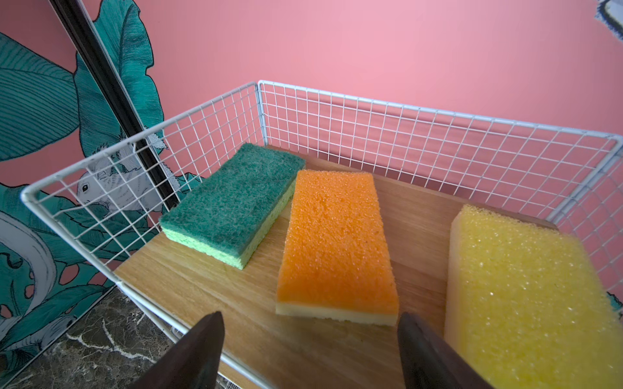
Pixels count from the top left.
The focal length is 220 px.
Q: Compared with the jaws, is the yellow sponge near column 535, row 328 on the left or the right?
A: Right
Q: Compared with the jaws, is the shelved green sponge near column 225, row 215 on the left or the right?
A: Left
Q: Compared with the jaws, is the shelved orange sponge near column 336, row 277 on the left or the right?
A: Right
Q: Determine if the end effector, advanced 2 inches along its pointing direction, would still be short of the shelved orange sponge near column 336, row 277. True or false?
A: False
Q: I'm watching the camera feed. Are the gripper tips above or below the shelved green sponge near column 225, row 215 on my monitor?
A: Below
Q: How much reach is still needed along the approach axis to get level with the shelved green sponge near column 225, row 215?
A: Around 78 millimeters
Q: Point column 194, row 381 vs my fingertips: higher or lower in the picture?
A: Lower
